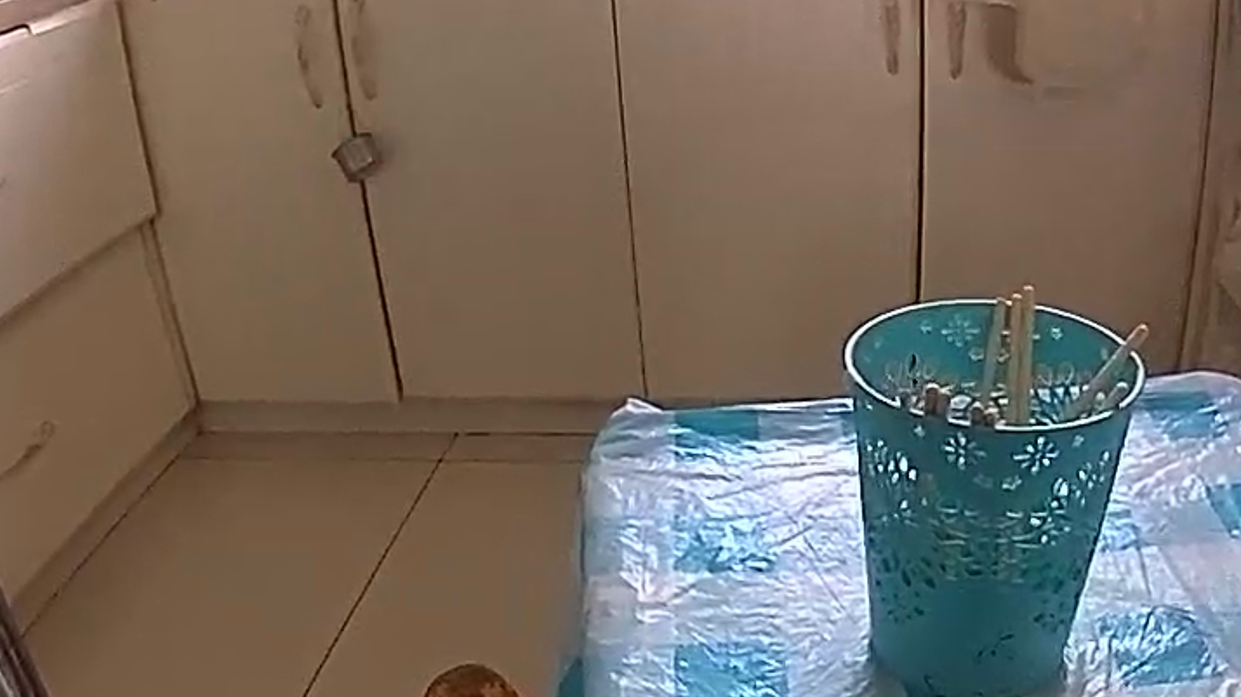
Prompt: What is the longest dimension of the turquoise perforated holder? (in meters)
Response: 0.193m

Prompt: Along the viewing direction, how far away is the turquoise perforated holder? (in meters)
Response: 0.422m

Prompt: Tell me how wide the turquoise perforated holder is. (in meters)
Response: 0.110m

